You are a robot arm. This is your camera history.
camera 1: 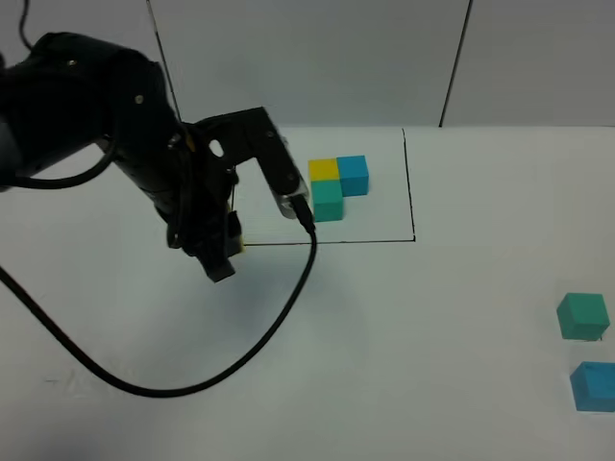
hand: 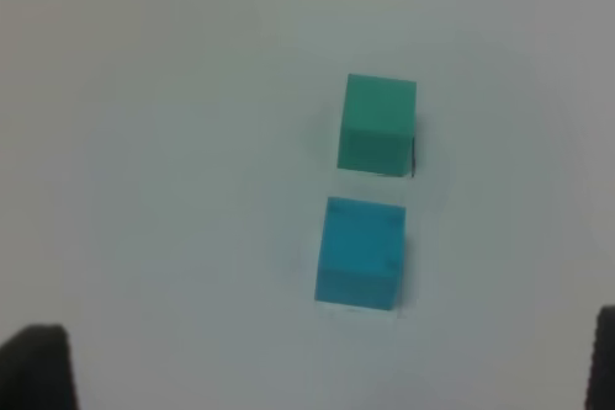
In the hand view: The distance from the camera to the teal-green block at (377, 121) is 39.9 centimetres.
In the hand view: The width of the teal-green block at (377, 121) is 3.9 centimetres.
